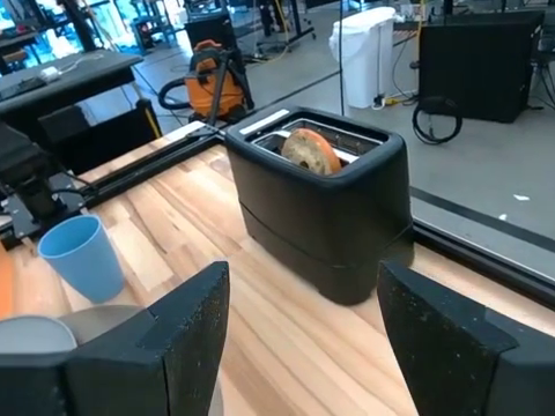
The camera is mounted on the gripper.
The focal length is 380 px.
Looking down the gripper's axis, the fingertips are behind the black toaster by 25 centimeters.
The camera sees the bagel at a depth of 38 centimeters.
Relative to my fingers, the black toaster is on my right.
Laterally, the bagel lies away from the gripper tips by 3 centimeters to the right.
